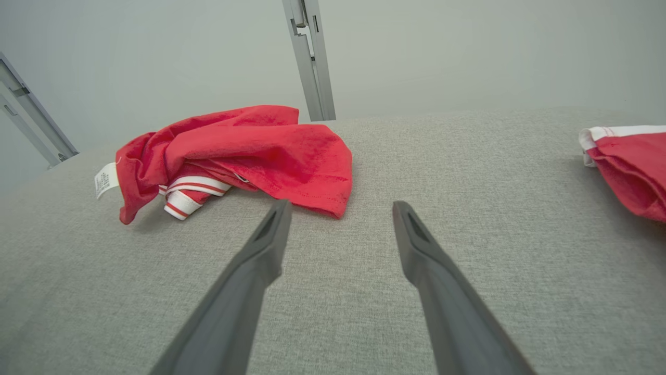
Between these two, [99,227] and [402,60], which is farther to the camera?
[402,60]

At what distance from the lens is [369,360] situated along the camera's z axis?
0.478 feet

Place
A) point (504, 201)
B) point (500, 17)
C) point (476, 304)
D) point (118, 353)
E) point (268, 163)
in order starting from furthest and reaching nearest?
point (500, 17), point (268, 163), point (504, 201), point (118, 353), point (476, 304)

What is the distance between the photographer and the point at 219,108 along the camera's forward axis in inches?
30.69

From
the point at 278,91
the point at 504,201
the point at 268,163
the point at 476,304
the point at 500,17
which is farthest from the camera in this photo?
the point at 278,91

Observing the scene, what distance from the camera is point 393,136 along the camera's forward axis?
34.1 centimetres

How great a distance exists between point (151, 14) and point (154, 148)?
616mm

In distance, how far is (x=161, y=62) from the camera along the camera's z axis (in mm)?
720

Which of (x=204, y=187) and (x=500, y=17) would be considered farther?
(x=500, y=17)

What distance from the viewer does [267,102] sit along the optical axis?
749 mm

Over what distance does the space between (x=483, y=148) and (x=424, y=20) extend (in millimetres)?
440

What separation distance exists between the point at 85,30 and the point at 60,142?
1.591 ft

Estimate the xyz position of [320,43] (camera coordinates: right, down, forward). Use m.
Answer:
(-0.029, -0.351, 0.638)

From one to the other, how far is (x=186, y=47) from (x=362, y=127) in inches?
23.81

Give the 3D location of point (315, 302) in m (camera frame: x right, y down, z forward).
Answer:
(-0.011, 0.081, 0.177)

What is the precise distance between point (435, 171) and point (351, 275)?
144mm

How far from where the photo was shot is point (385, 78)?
2.170 feet

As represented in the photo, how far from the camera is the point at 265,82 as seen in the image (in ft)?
2.344

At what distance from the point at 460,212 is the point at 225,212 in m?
0.224

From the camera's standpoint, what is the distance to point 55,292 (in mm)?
228

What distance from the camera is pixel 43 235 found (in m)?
0.303

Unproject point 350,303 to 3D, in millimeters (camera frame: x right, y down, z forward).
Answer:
(13, 79, 172)

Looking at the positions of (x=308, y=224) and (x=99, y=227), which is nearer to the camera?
(x=308, y=224)
